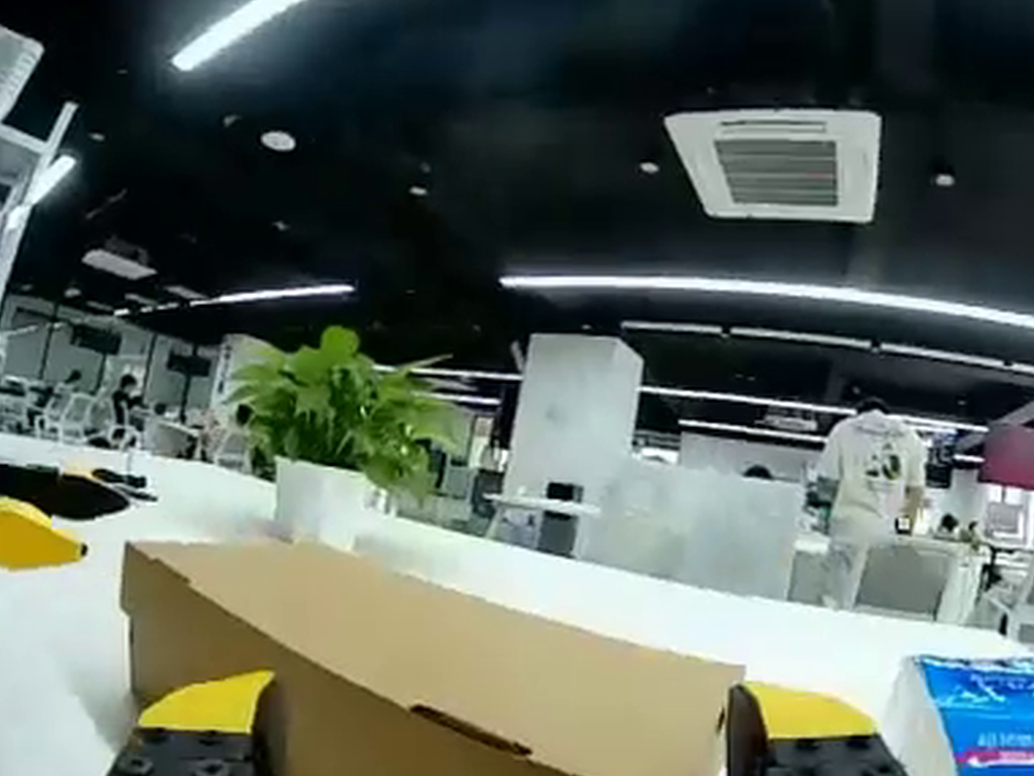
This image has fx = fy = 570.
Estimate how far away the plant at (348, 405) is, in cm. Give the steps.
True span ≈ 17.3 cm
Edge pixels: (335, 466), (360, 352)
Span in the image = √((360 − 335)² + (466 − 352)²) = 117 px
Depth = focal length × true span ÷ span in the image = 570 × 17.3 ÷ 117 = 84.3 cm
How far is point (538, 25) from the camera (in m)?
1.925
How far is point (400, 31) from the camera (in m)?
2.079
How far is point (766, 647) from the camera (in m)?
0.625
